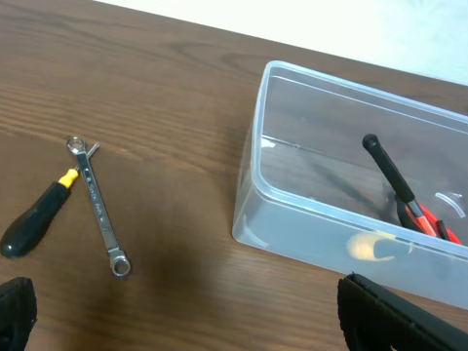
Please identify which of the box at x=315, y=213 and the wrench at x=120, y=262 is closest to the gripper fingertips.
=> the box
Give me the depth of the screwdriver at x=24, y=233.
=> 260 mm
Give the lateral move that would center the gripper on the screwdriver at x=24, y=233.
=> left 135 mm
